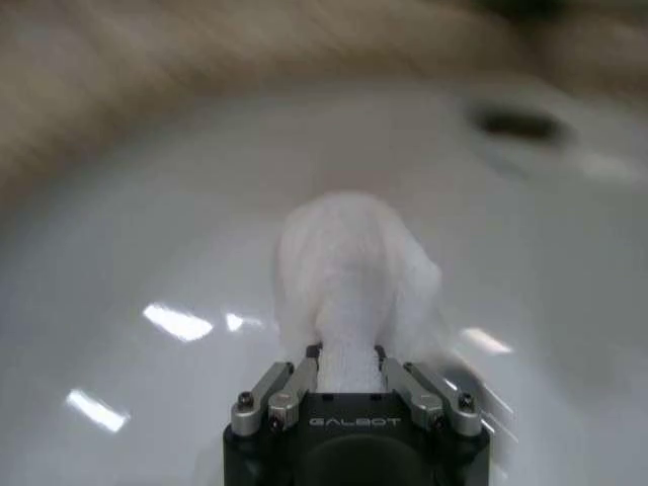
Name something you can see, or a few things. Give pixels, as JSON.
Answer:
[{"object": "small thick white terry towel", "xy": [353, 273]}]

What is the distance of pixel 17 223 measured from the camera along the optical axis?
0.212 meters
